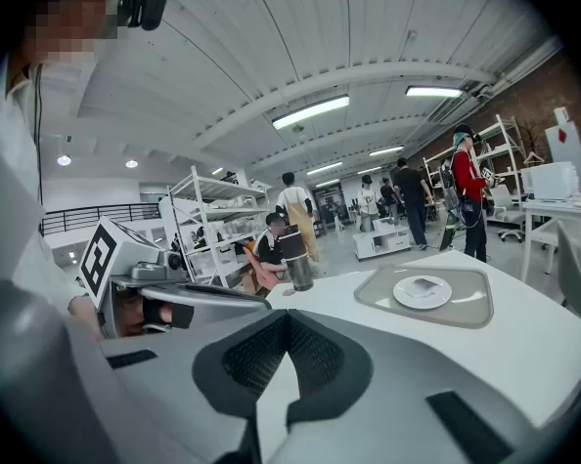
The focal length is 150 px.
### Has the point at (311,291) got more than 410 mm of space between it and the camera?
yes

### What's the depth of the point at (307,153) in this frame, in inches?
160.3 in, roughly.

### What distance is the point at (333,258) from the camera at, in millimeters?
I'd estimate 3113 mm.

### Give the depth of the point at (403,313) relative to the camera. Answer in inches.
Roughly 10.4 in.

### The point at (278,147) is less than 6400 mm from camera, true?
yes

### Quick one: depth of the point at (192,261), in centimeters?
183.1 cm.

